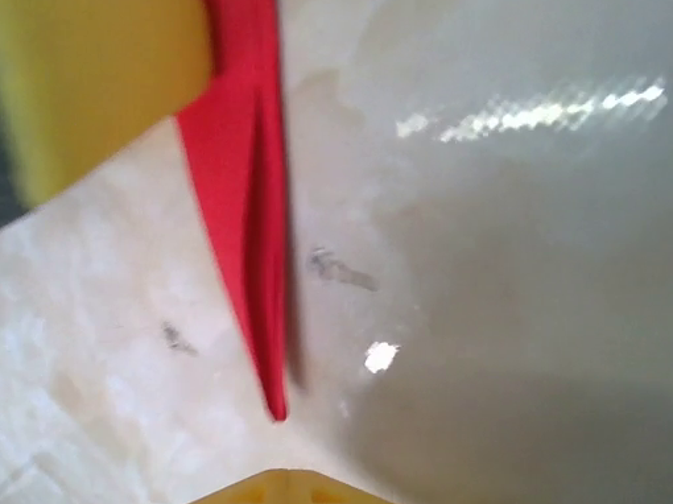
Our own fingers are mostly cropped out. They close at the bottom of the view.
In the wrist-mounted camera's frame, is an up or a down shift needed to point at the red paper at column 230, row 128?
Up.
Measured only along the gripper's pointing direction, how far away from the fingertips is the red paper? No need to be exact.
About 2 cm.
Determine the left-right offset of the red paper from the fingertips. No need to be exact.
1 cm left.
